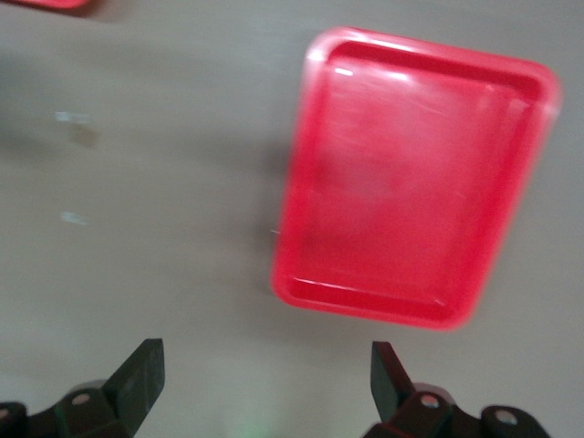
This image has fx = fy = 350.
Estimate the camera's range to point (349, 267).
~473 millimetres

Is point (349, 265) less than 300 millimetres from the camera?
no

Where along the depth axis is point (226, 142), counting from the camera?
~427 millimetres

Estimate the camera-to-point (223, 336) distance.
~522 millimetres

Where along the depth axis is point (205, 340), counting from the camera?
~526 millimetres

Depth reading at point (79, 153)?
~439 millimetres

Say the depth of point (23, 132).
~433 millimetres

